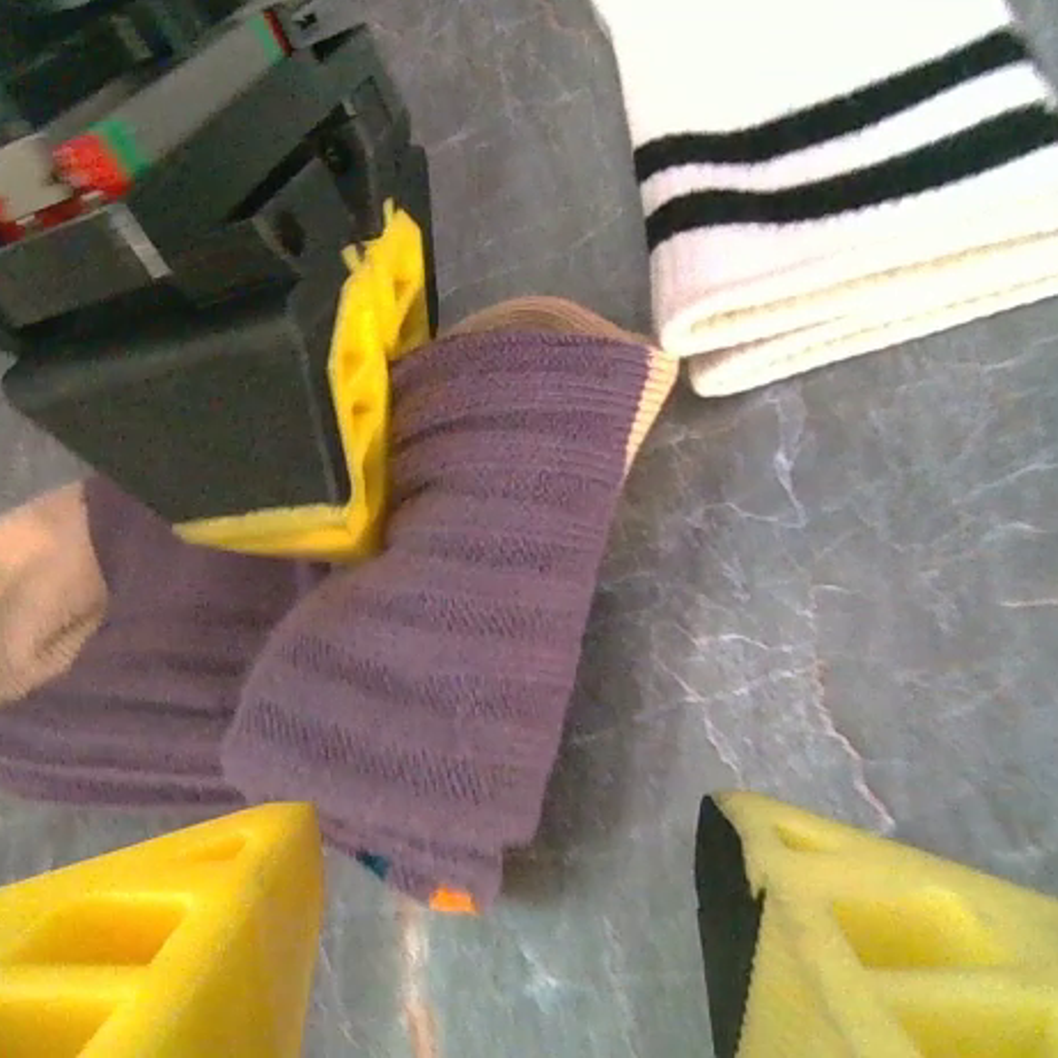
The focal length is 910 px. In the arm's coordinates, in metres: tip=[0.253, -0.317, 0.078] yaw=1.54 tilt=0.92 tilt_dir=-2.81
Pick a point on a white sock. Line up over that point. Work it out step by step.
White sock: at (866, 166)
Spot straight below the gripper: (680, 854)
Gap right in the image ≈ 0.048 m
Gap up in the image ≈ 0.117 m
Image right, in the arm's axes = (cos(yaw), sin(yaw)) = (cos(1.54), sin(1.54)) = (0.031, 1.000)
Image up, in the arm's axes = (-sin(yaw), cos(yaw)) = (-1.000, 0.031)
Move = gap right × image right + gap up × image up = 0.048 × (0.031, 1.000) + 0.117 × (-1.000, 0.031) = (-0.116, 0.052) m
Target = tip + move = (0.253, -0.317) + (-0.116, 0.052) = (0.137, -0.265) m
Length of the move = √((-0.116)² + 0.052²) = 0.127 m
Already lined up (within 0.02 m)? 0.127 ≥ 0.02, so no
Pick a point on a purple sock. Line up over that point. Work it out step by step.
Purple sock: at (453, 657)
Spot straight below the gripper: (680, 854)
Gap right in the image ≈ -0.023 m
Gap up in the image ≈ 0.028 m
Image right, in the arm's axes = (cos(yaw), sin(yaw)) = (cos(1.54), sin(1.54)) = (0.031, 1.000)
Image up, in the arm's axes = (-sin(yaw), cos(yaw)) = (-1.000, 0.031)
Move = gap right × image right + gap up × image up = -0.023 × (0.031, 1.000) + 0.028 × (-1.000, 0.031) = (-0.029, -0.022) m
Target = tip + move = (0.253, -0.317) + (-0.029, -0.022) = (0.224, -0.339) m
Length of the move = √((-0.029)² + (-0.022)²) = 0.036 m
Already lined up (within 0.02 m)? 0.036 ≥ 0.02, so no
